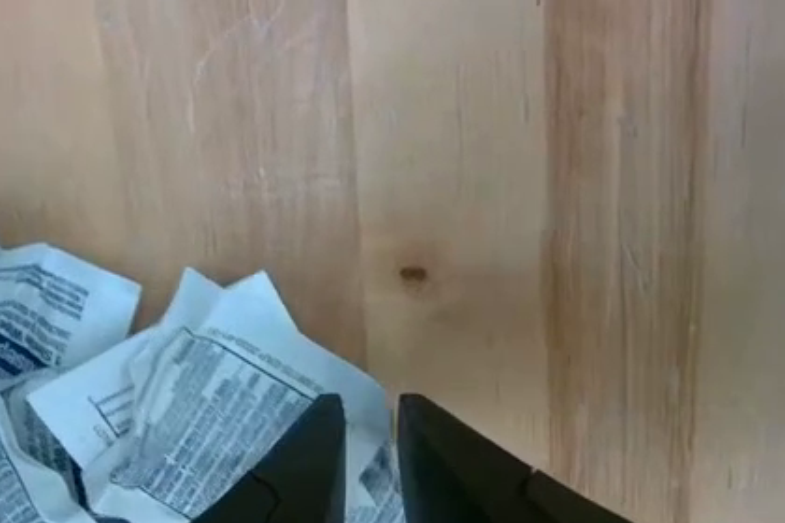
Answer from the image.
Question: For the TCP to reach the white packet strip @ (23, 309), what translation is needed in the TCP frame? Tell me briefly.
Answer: 2.7in to the left, 0.7in up and 0.4in forward to reach the white packet strip @ (23, 309).

